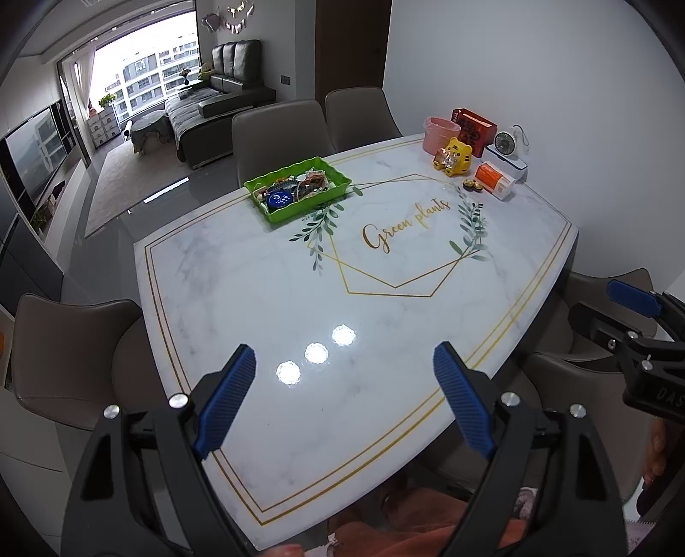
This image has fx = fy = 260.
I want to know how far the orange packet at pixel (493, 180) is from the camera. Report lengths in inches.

Somewhere near 28.8 inches.

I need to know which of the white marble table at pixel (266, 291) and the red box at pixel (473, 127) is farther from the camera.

Probably the red box.

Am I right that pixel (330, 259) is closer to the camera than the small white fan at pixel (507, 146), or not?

yes

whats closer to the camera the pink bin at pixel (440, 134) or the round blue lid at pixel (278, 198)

The round blue lid, by the look of it.

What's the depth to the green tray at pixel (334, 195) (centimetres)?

Looks like 67.2 centimetres.

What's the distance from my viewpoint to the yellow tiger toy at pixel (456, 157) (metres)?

About 0.754 metres from the camera.

